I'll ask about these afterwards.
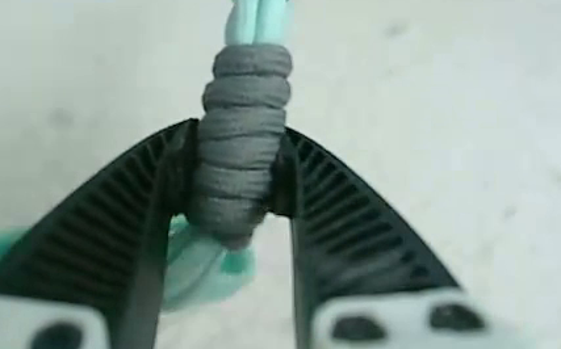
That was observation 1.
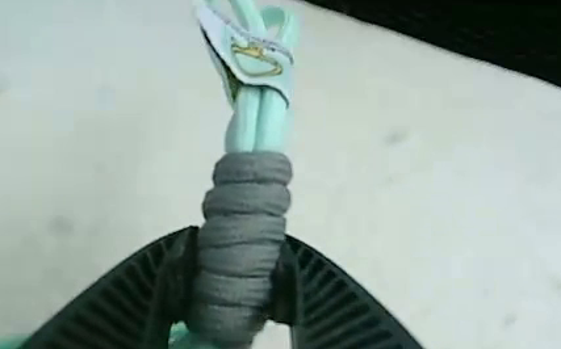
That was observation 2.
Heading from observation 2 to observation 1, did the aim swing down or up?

down

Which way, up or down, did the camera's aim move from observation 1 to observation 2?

up

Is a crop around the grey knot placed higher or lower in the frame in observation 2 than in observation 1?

lower

